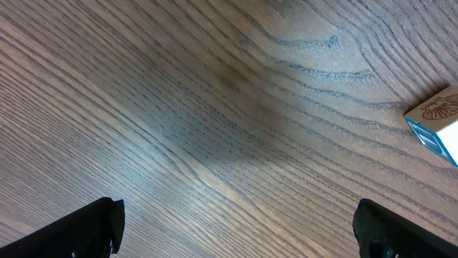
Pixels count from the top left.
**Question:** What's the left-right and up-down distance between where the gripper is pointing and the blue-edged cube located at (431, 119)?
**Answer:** Slide 0.115 meters to the right and 0.020 meters up.

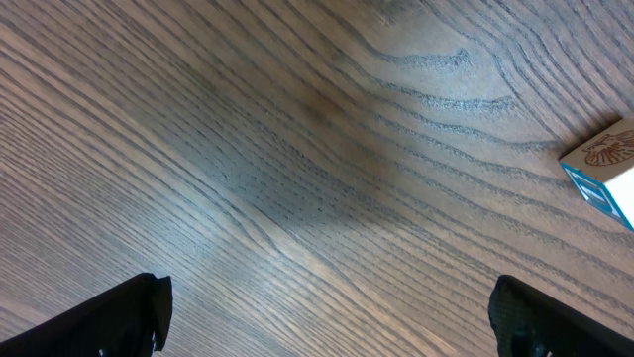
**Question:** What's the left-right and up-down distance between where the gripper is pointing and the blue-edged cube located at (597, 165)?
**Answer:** Slide 0.115 meters to the right and 0.020 meters up.

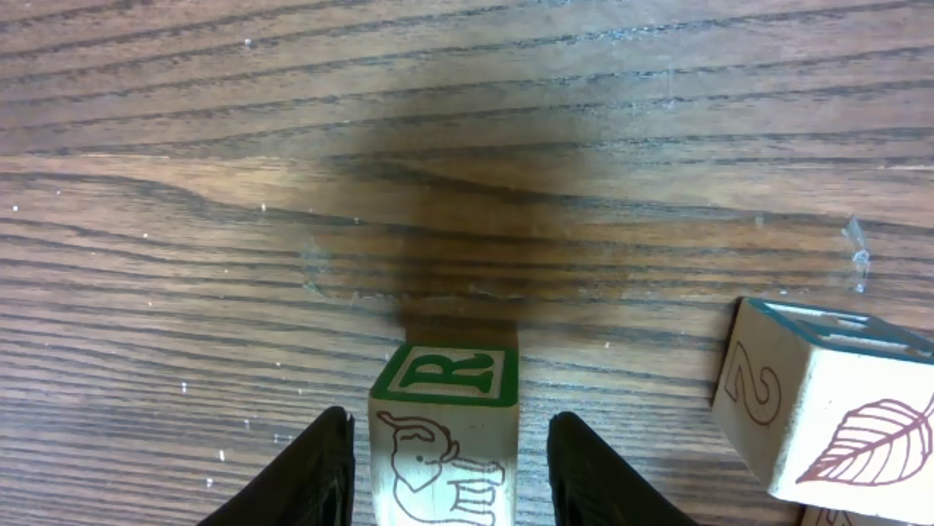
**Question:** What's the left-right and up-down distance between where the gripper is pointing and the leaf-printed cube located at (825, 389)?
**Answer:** Slide 0.063 meters to the right and 0.017 meters up.

